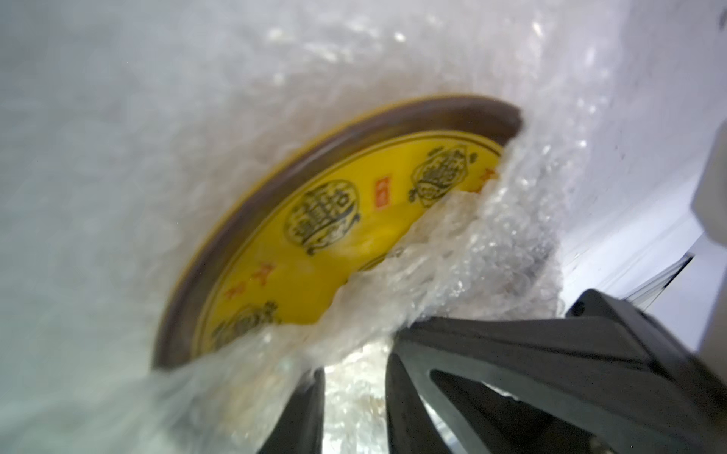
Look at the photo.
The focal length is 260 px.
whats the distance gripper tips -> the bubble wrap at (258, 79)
About 0.092 m from the bubble wrap at (258, 79).

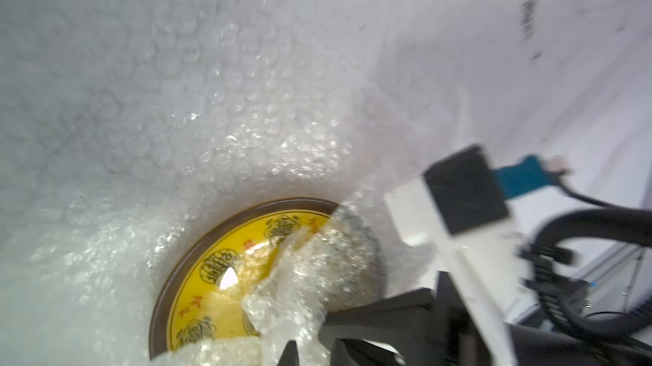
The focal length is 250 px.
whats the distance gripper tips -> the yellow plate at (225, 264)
About 0.076 m from the yellow plate at (225, 264).

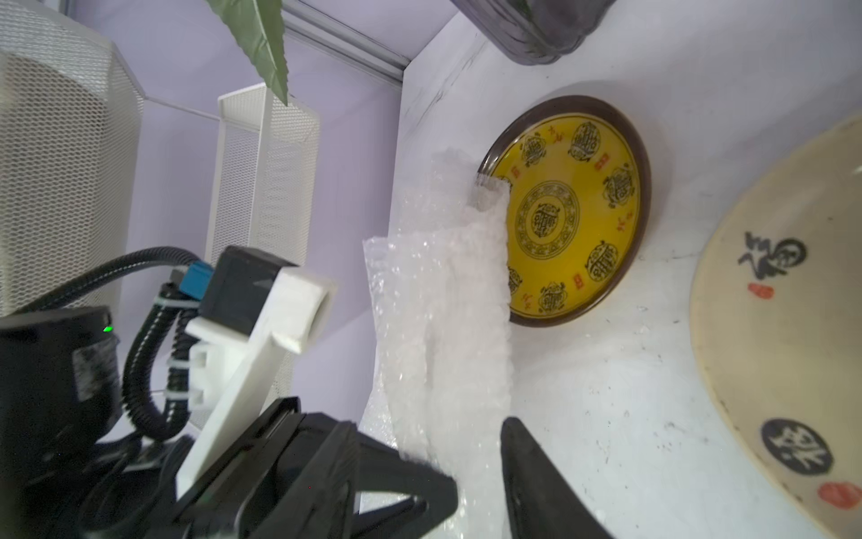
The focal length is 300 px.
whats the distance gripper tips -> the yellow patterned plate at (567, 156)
About 0.219 m from the yellow patterned plate at (567, 156).

